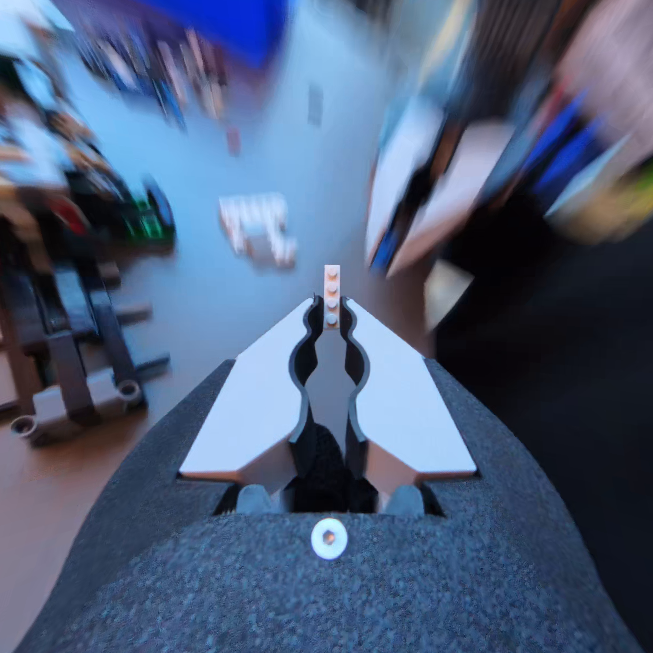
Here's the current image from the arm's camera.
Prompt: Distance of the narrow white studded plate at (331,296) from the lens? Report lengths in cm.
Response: 14.6 cm

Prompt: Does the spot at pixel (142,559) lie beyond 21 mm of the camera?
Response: yes

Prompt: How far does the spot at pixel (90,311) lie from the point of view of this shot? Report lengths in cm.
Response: 13.4 cm

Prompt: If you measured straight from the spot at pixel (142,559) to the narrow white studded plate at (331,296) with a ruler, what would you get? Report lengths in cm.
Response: 11.6 cm

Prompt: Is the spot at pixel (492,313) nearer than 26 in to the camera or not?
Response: yes

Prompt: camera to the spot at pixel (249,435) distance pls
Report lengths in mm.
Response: 71 mm

